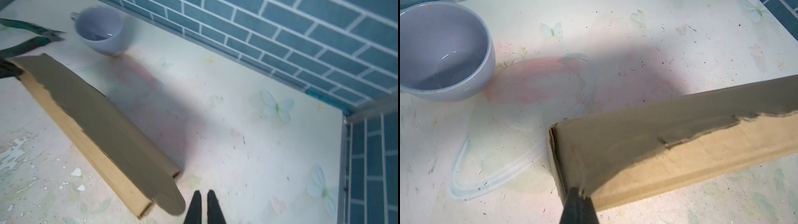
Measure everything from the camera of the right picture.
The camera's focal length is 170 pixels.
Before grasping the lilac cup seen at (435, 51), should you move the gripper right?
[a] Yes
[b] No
[b]
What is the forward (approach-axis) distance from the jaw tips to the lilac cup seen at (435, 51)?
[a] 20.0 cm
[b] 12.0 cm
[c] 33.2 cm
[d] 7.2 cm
[a]
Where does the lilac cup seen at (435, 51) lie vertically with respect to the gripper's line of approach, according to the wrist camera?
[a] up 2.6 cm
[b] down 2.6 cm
[a]
